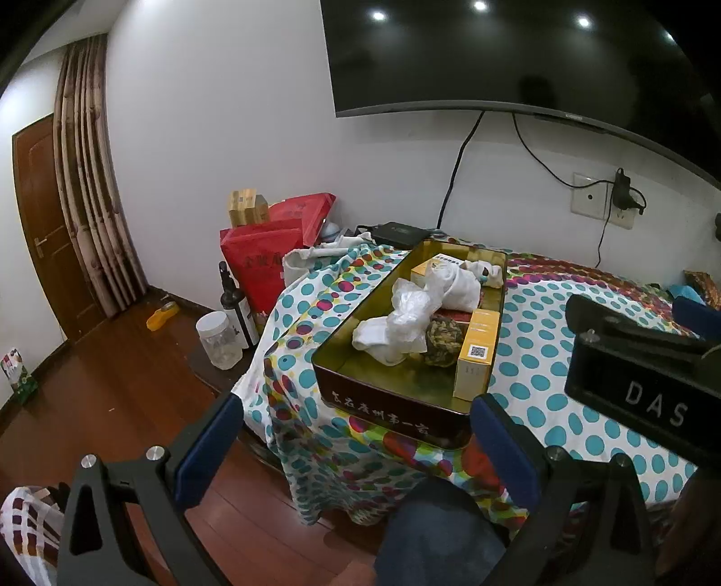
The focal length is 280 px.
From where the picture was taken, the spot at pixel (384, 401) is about 21.6 cm away.
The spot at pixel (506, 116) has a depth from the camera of 40.4 cm.
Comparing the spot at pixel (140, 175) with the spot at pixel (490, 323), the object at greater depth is the spot at pixel (140, 175).
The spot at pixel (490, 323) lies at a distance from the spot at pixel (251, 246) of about 45.5 cm.
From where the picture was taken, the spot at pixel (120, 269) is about 175.9 cm away.
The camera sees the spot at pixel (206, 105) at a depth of 72.0 cm.
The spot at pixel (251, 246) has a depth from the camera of 51.7 cm.
